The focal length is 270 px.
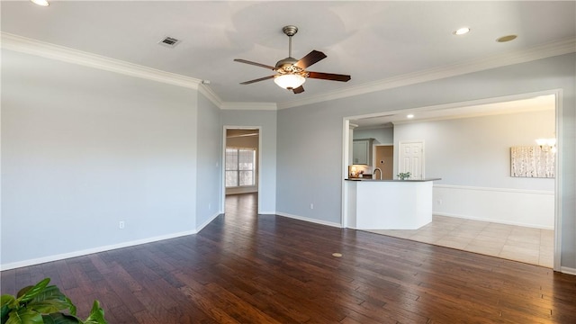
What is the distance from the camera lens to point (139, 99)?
4297 millimetres

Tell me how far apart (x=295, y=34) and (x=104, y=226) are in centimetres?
376

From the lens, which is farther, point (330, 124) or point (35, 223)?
point (330, 124)

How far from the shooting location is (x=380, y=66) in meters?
4.12

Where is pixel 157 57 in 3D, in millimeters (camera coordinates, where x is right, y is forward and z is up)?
(-1841, 3855, 1484)

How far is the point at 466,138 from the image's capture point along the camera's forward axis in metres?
6.77

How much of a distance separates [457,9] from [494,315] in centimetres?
283

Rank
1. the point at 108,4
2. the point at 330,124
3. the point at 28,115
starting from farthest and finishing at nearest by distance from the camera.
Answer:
the point at 330,124 > the point at 28,115 > the point at 108,4

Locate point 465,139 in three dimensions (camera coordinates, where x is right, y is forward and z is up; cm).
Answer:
(443, 678, 55)

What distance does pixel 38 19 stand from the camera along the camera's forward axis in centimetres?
289

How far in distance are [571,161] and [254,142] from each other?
9702 millimetres

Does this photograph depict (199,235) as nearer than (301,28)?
No

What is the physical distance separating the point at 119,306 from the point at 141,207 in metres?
2.10

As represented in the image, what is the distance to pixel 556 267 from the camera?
3.36 m

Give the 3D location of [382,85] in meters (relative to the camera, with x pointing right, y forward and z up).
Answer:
(1.69, 4.89, 1.38)

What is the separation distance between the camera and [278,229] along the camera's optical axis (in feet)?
17.3

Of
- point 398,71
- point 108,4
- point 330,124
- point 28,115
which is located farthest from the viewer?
point 330,124

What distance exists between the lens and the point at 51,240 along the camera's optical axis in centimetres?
355

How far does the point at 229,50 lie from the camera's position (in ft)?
11.8

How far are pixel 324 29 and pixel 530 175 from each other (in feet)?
19.5

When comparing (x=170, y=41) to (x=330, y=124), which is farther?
(x=330, y=124)

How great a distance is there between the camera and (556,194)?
133 inches

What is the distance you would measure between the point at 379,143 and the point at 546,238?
4853mm
